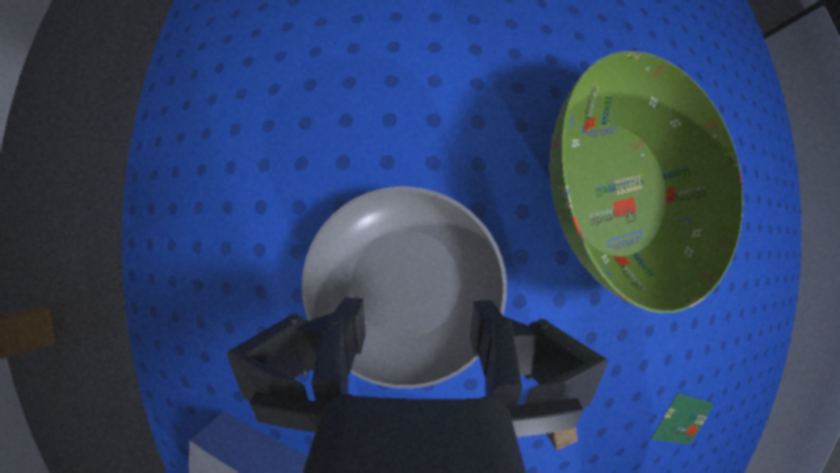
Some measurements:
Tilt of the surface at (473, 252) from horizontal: 41°
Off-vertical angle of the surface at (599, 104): 36°
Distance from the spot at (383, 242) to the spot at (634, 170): 20.2 centimetres
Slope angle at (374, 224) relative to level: 34°
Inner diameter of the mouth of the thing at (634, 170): 16.2 centimetres
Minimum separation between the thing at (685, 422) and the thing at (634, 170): 14.2 centimetres
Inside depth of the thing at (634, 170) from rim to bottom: 6.4 centimetres
